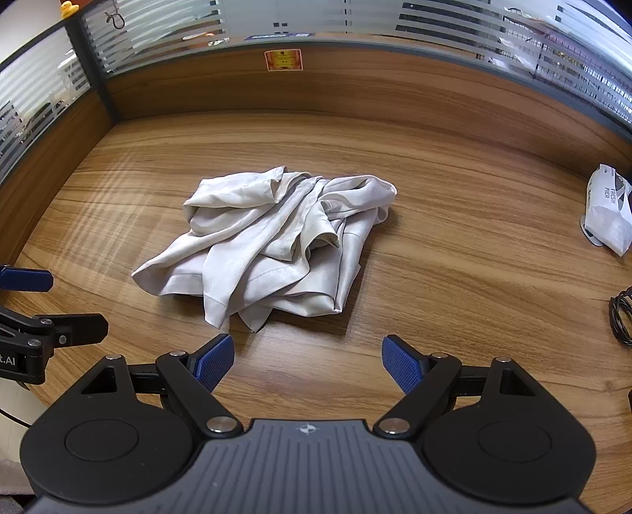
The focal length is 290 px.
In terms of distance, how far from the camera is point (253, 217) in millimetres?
284

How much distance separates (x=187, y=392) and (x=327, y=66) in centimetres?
48.4

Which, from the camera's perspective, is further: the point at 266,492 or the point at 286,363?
the point at 286,363

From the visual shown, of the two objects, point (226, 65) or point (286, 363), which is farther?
point (226, 65)

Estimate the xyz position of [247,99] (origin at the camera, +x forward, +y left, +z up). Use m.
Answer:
(0.476, 0.109, 0.320)

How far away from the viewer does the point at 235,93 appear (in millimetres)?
469

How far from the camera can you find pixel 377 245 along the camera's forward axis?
300 mm

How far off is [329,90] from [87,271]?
0.46m

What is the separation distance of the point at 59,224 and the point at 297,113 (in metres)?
0.47

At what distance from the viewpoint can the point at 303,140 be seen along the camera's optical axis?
407 millimetres

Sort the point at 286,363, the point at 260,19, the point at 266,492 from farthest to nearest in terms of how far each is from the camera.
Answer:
the point at 260,19
the point at 286,363
the point at 266,492

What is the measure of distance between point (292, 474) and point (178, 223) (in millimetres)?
350

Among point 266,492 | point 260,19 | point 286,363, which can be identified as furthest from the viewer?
point 260,19

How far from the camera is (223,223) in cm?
29.3

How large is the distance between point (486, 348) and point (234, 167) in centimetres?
37.7

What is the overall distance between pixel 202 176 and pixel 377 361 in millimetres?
328

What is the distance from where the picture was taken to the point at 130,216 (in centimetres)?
36.3

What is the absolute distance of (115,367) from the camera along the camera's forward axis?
72 millimetres

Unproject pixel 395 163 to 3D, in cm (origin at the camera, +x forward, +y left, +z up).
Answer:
(36.6, -12.0, 14.5)

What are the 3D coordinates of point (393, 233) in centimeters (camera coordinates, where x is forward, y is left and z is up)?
(30.7, -9.4, 4.2)

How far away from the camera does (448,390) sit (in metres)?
0.07

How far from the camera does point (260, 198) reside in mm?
282

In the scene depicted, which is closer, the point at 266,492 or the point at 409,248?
the point at 266,492
